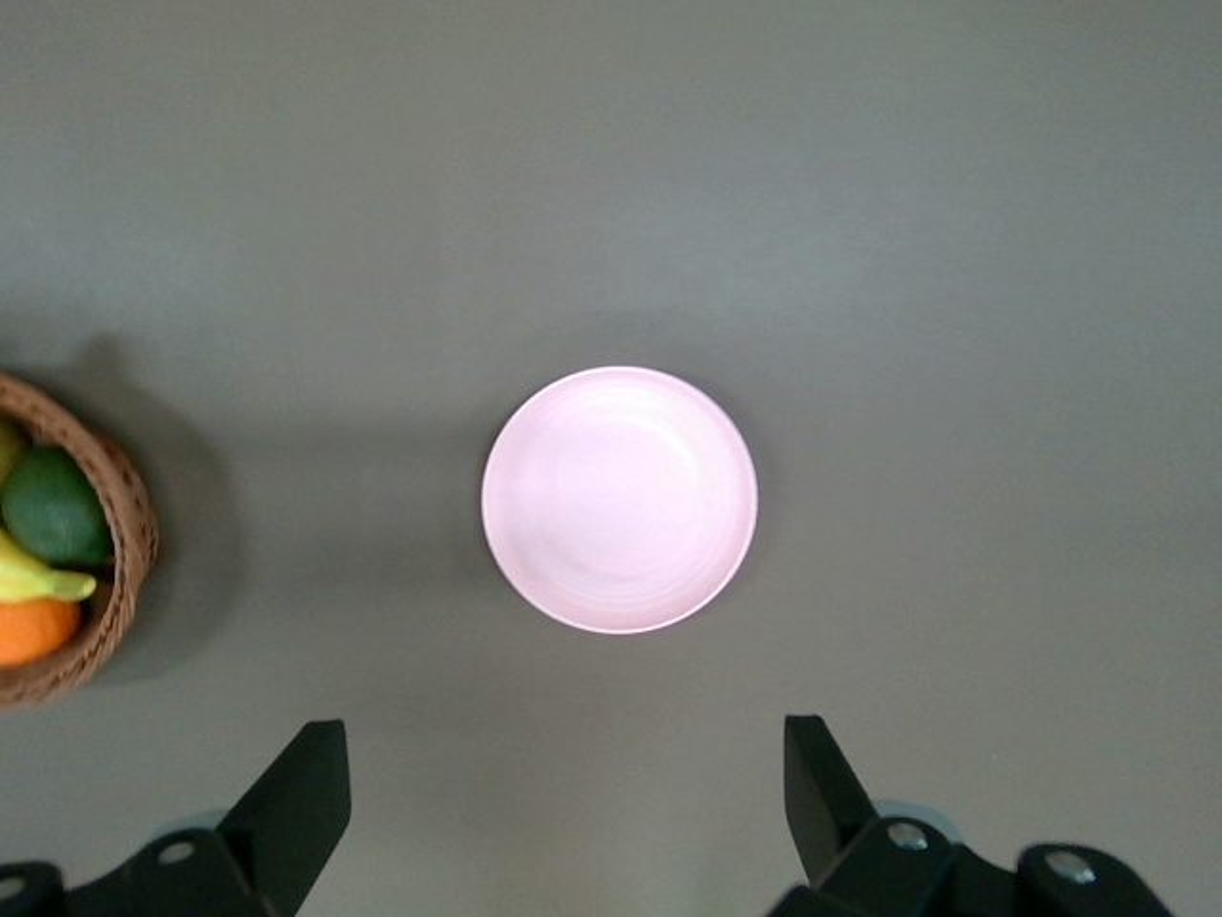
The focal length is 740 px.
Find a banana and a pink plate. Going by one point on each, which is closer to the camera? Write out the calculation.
Banana: at (27, 577), depth: about 48.4 cm
Pink plate: at (621, 497), depth: about 54.9 cm
Comparison: 48.4 < 54.9
Closer to the camera: banana
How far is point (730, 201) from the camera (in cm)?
52.3
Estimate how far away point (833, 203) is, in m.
0.52
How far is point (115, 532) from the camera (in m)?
0.49
